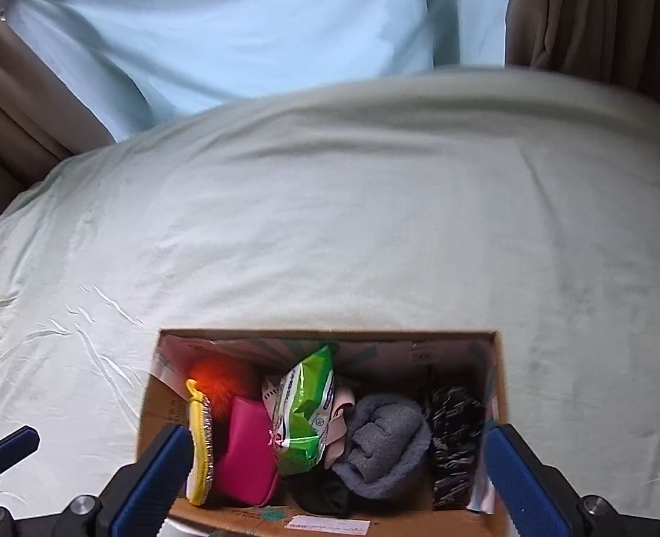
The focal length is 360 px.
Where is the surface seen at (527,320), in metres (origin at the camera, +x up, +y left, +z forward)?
(-0.049, -0.209, 0.337)

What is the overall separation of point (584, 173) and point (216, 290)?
21.32 inches

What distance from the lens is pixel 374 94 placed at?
0.545 meters

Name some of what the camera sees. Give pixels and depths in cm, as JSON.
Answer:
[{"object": "cardboard box", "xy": [335, 535], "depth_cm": 20.8}]

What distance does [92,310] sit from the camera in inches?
19.78

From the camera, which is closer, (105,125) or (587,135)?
(587,135)

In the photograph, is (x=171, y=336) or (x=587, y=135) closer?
(x=171, y=336)

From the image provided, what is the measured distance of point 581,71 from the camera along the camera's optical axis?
1.624 feet

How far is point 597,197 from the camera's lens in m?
0.389

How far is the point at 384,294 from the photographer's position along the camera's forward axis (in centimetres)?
39.3

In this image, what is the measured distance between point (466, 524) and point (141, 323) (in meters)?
0.465

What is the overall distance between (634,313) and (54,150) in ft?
4.334

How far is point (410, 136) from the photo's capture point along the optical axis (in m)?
0.512

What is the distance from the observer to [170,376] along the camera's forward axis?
12.52 inches

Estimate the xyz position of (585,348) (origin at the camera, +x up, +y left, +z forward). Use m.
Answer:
(-0.073, -0.269, 0.302)

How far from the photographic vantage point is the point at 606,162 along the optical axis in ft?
1.352

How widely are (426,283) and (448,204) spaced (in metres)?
0.119

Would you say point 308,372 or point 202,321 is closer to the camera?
point 308,372
